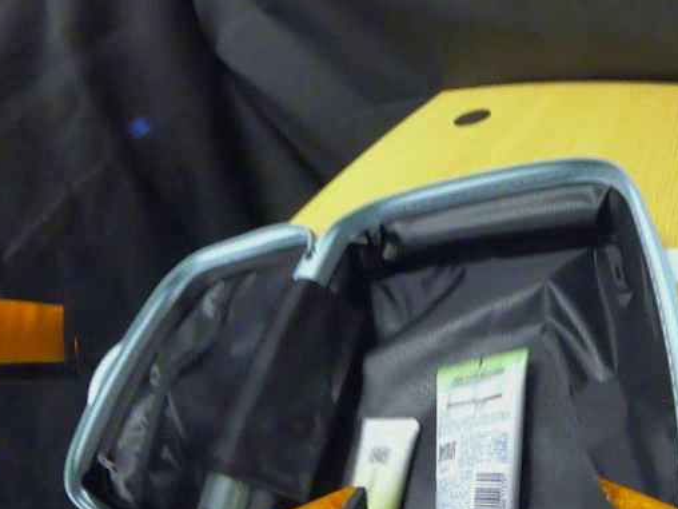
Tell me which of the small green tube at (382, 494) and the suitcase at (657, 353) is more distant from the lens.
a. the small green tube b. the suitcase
a.
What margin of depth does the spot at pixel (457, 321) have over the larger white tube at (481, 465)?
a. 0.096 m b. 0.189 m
a.
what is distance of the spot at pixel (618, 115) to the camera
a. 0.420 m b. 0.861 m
a.
